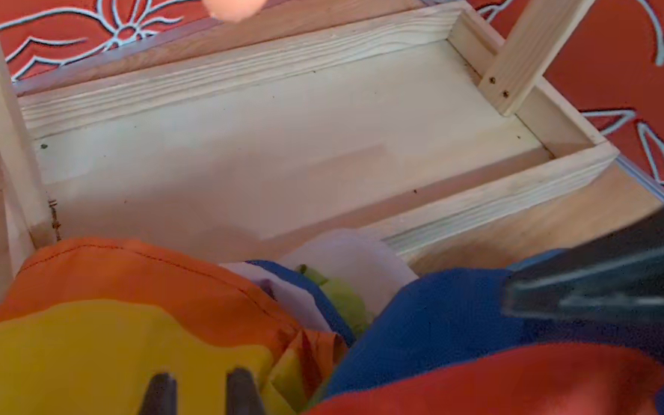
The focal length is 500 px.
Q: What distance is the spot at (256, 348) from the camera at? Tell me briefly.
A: It's 29 cm away.
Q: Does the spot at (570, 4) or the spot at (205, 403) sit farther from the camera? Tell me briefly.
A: The spot at (570, 4) lies farther out.
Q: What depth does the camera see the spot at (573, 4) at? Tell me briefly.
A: About 51 cm.
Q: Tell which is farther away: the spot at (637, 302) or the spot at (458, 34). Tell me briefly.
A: The farther one is the spot at (458, 34).
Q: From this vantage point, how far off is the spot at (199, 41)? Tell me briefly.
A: That's 59 cm.
